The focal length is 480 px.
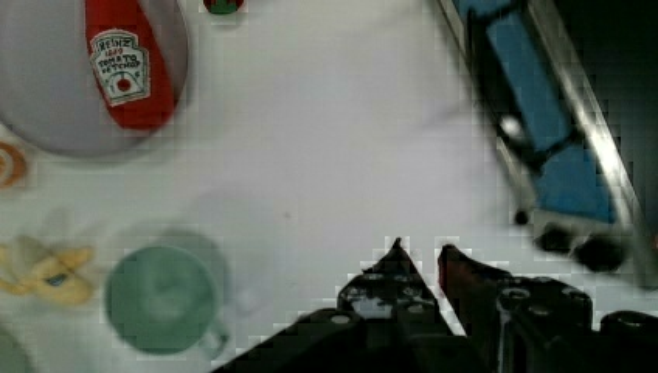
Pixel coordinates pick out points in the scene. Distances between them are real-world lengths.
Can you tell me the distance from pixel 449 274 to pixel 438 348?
7.1cm

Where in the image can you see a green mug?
(159, 299)

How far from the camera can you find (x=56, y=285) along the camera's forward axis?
0.532 m

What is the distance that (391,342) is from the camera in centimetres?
10.6

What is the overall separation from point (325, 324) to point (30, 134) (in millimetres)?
544

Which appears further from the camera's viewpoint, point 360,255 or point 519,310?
point 360,255

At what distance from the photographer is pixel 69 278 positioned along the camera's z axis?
20.95 inches

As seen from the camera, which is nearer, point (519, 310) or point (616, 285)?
point (519, 310)

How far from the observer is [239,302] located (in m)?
0.537

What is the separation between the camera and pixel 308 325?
0.103 metres

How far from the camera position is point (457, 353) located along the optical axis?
84 mm

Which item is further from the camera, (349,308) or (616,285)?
(616,285)

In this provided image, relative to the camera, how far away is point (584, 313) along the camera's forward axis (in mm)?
116

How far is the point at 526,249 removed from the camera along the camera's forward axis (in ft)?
1.799

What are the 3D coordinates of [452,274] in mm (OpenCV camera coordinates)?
(37, 29, 152)

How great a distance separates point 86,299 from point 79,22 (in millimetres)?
306

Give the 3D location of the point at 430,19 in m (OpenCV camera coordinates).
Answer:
(0.108, -0.185, 0.548)

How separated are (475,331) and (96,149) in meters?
0.508
